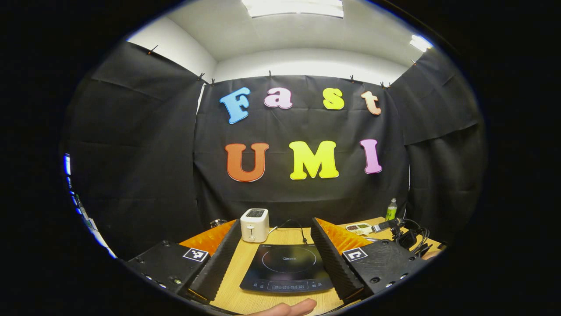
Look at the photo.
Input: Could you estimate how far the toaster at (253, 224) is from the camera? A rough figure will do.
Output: Roughly 59 centimeters.
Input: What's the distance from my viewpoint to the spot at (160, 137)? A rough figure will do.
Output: Roughly 67 centimeters.
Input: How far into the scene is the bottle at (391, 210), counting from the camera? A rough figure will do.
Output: Roughly 56 centimeters.
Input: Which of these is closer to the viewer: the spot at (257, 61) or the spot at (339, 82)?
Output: The spot at (339, 82).
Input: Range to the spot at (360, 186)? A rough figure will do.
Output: Roughly 90 centimeters.
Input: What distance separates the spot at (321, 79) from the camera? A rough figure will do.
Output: Roughly 107 centimeters.
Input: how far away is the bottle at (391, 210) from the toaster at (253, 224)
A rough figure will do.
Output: Roughly 76 centimeters.
